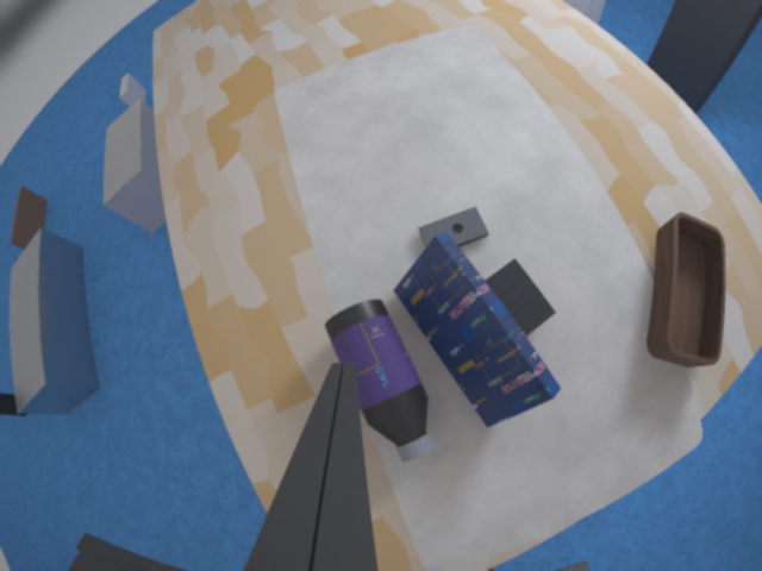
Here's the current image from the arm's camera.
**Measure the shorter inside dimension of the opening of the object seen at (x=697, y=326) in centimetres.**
6.5

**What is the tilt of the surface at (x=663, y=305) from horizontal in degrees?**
90

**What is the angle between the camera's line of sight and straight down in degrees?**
18

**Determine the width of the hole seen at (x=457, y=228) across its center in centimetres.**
1.0

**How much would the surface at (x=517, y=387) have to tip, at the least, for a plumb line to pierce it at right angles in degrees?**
50

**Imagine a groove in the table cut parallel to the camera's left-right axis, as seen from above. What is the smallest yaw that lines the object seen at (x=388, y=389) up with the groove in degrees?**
65

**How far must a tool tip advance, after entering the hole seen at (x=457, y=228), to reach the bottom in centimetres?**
0.6

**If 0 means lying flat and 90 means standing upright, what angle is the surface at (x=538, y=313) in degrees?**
0

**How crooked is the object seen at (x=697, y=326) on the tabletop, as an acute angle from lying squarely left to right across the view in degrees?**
71

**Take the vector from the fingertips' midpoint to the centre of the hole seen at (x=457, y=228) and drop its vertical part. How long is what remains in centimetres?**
14.3

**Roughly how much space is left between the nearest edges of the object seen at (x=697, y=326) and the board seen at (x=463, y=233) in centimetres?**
18.3

